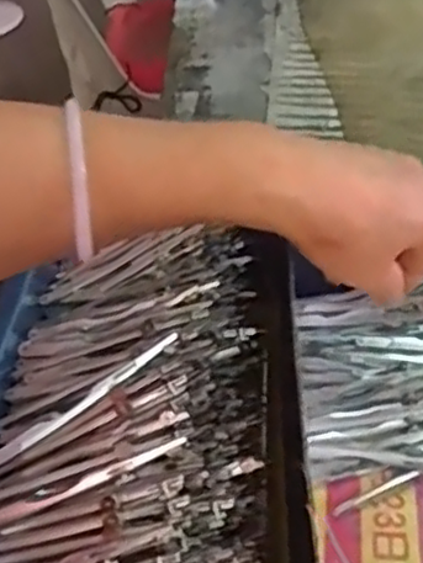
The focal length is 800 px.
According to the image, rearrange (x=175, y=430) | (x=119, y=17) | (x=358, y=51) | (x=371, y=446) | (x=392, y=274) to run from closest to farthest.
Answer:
(x=175, y=430) → (x=392, y=274) → (x=371, y=446) → (x=358, y=51) → (x=119, y=17)

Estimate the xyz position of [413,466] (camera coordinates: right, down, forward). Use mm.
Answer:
(103, 94, 403)

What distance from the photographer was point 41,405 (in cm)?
38.3

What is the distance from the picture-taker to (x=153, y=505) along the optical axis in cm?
31.3

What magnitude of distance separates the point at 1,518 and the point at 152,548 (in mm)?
72

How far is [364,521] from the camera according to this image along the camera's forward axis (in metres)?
0.387

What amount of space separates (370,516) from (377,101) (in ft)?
1.447

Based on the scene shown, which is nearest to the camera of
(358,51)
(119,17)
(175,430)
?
(175,430)

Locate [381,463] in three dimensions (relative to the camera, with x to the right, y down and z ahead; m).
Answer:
(0.087, 0.093, 0.408)

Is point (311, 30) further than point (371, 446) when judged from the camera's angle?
Yes

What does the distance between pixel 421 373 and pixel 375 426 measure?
0.037 m

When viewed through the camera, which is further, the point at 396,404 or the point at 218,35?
the point at 218,35

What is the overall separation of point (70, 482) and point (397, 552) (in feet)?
0.511

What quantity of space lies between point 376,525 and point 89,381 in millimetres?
154

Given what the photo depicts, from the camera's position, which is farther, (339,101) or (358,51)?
(358,51)

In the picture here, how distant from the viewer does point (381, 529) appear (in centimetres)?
38.4

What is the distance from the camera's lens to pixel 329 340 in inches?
17.91

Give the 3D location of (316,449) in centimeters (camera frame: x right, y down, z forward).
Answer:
(5.5, 8.7, 41.7)

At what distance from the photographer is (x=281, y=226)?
1.054ft

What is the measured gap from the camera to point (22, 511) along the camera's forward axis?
13.23 inches

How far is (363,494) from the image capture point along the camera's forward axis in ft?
1.304

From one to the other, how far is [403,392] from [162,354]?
0.435 feet

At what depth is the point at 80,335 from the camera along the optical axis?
41.1 centimetres
